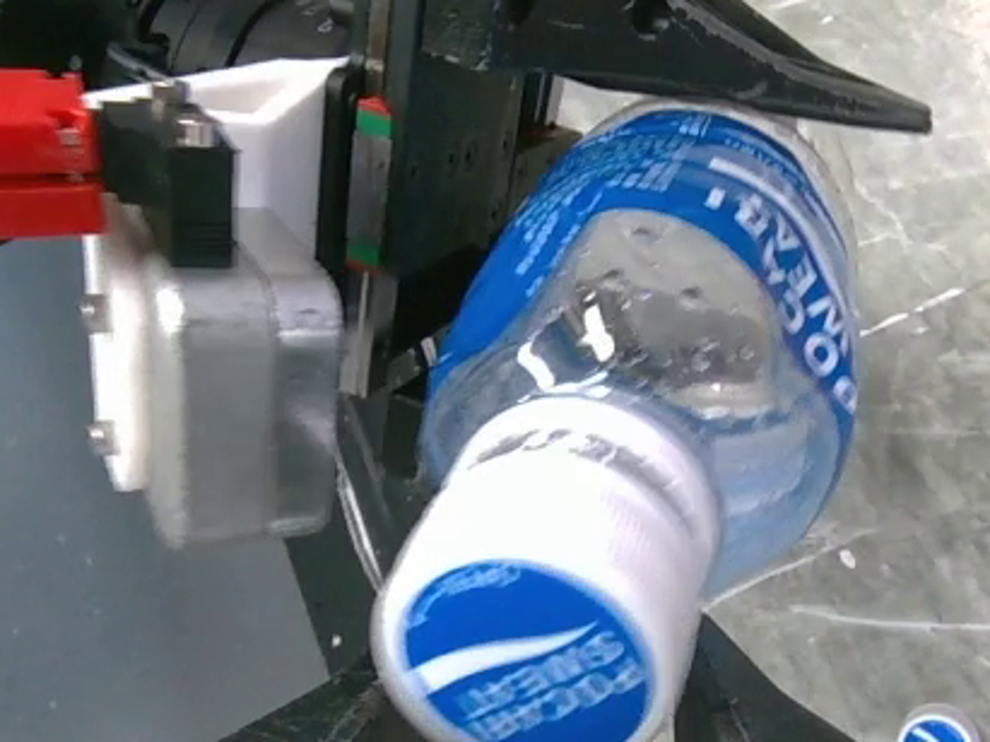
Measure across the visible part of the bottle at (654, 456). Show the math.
Real span: about 6.0 cm
Edges: (441, 355), (806, 528)
Span in pixels = sqrt((806 - 441)^2 + (528 - 355)^2) = 404 px
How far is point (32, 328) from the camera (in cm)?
60.9
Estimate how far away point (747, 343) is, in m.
0.125
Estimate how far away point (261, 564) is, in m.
0.534
